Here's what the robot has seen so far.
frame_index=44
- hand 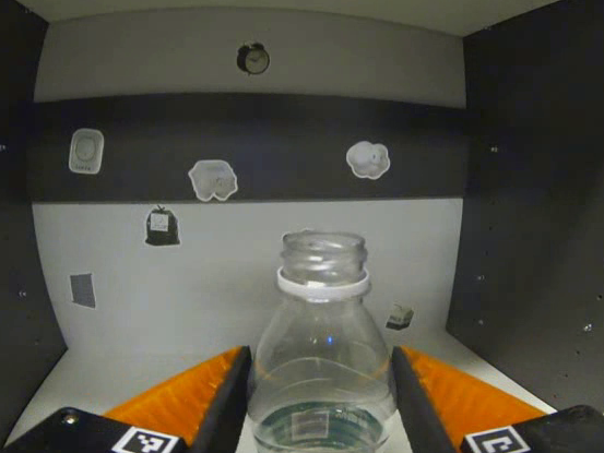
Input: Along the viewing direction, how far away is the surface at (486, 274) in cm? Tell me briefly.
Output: I'd say 33 cm.
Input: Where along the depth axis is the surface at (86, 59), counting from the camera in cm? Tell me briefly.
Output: I'd estimate 26 cm.
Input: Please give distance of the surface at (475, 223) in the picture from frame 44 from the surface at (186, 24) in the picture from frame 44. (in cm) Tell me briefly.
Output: 38 cm or so.
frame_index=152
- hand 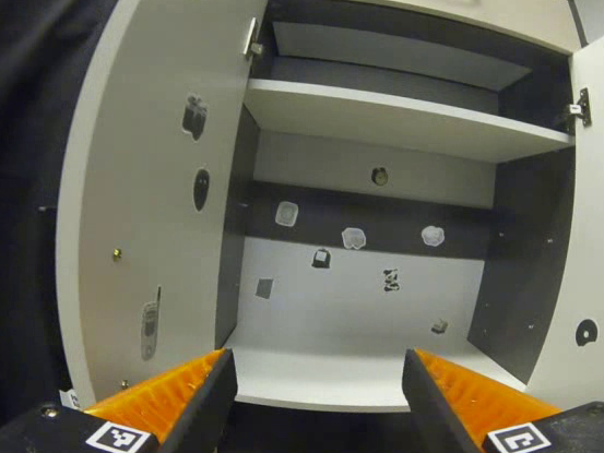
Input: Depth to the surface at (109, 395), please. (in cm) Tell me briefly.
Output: About 15 cm.
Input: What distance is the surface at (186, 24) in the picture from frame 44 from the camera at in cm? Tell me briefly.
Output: 27 cm.
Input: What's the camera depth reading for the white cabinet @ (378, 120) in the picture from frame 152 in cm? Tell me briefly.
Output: The camera is 47 cm from the white cabinet @ (378, 120) in the picture from frame 152.
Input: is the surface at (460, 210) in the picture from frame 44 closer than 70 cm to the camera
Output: yes
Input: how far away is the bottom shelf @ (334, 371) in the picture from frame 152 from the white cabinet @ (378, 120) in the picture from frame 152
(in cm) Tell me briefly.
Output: They're about 44 cm apart.
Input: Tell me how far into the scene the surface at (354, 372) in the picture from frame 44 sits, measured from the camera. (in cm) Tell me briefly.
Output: Approximately 11 cm.
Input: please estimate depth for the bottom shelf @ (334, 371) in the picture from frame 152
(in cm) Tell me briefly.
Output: That's 50 cm.
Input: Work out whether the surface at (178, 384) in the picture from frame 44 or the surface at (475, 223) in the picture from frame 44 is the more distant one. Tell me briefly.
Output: Looks like the surface at (475, 223) in the picture from frame 44.
